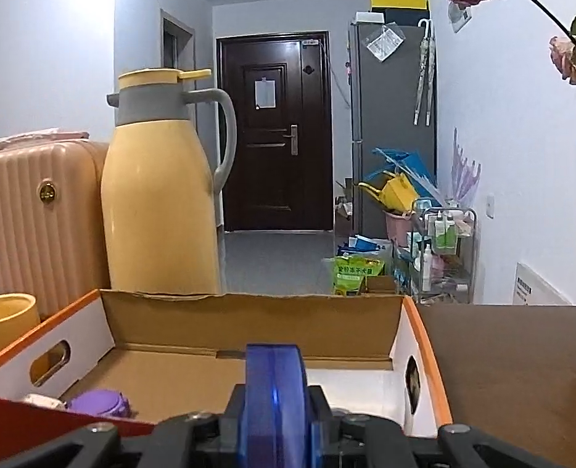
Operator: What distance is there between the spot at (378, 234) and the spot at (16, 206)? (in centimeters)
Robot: roughly 274.4 cm
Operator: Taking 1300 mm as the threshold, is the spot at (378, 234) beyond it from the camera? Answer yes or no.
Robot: yes
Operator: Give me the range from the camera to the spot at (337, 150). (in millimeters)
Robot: roughly 4681 mm
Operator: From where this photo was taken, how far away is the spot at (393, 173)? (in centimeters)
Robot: roughly 272.1 cm
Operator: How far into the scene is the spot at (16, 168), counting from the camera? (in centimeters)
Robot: roughly 49.9 cm
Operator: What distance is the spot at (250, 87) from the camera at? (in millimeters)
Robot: roughly 4721 mm
